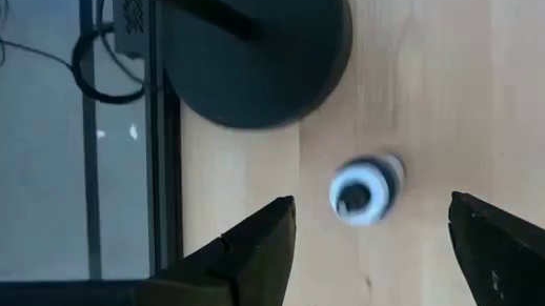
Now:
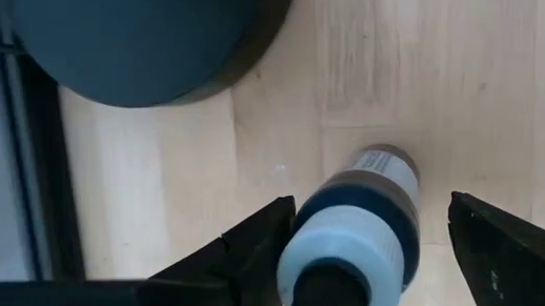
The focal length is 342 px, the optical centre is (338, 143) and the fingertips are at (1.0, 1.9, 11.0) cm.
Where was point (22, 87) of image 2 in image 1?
[164, 114]
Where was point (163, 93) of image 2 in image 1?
[261, 122]
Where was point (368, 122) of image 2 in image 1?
[388, 142]
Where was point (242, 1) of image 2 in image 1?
[316, 71]
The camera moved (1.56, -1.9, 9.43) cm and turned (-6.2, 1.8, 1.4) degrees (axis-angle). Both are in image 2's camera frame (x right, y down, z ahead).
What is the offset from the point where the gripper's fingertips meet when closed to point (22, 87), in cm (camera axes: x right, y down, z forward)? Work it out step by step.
Match in image 1: (164, 114)
Lens distortion: small
With the camera's turn undone = (164, 114) rotated by (6.2, -1.8, -1.4) degrees = (146, 80)
Shift in x = 146 − 22 = 124 px
Pixels from centre = 146 − 338 = -192 px
Depth = (focal length × move right − pixels from centre × move ahead) / shift = (342 × 1.56 − (-192) × 9.43) / 124 = (533.52 − (-1810.56)) / 124 = 2344.08 / 124 = 18.9 cm
Right of the camera ≈ -17.7 cm
Down from the camera ≈ -3.1 cm
Offset = (right, down, depth) − fingertips = (-17.7, -3.1, 18.9) − (1.0, 1.9, 11.0) = (-18.7, -5.0, 7.9) cm
Between the fingers? no
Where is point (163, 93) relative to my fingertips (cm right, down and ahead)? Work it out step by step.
Match in image 1: (261, 122)
Lens distortion: small
With the camera's turn undone = (261, 122) rotated by (6.2, -1.8, -1.4) degrees = (248, 86)
Shift in x = 248 − 163 = 85 px
Pixels from centre = 248 − 338 = -90 px
Depth = (focal length × move right − pixels from centre × move ahead) / shift = (342 × 1.56 − (-90) × 9.43) / 85 = (533.52 − (-848.7)) / 85 = 1382.22 / 85 = 16.3 cm
Right of the camera = (x − centre x) × depth / focal length = (163 − 338) × 16.3 / 342 = -8.3 cm
Down from the camera = (y − centre y) × depth / focal length = (93 − 143) × 16.3 / 342 = -2.4 cm
Offset = (right, down, depth) − fingertips = (-8.3, -2.4, 16.3) − (1.0, 1.9, 11.0) = (-9.3, -4.3, 5.3) cm
Between the fingers? no
